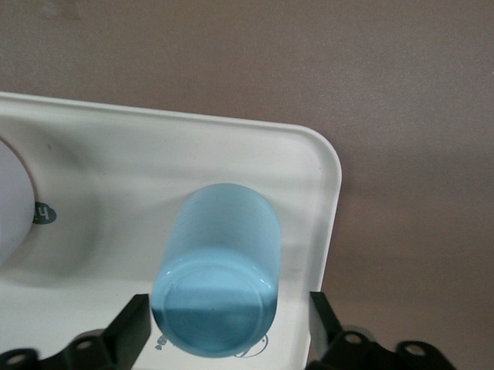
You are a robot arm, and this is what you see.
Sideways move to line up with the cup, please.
0.2 cm to the left
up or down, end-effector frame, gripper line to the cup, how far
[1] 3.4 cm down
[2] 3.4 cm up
[2] 3.4 cm up
